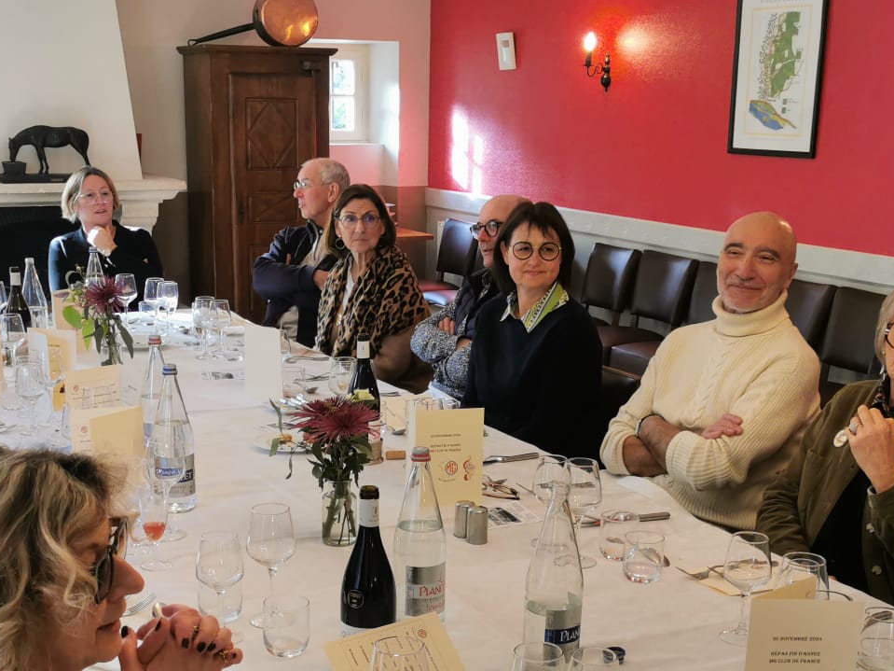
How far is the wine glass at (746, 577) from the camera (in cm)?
211.9
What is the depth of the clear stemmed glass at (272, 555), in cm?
205.1
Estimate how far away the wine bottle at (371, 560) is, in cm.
189.5
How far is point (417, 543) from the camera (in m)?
1.99
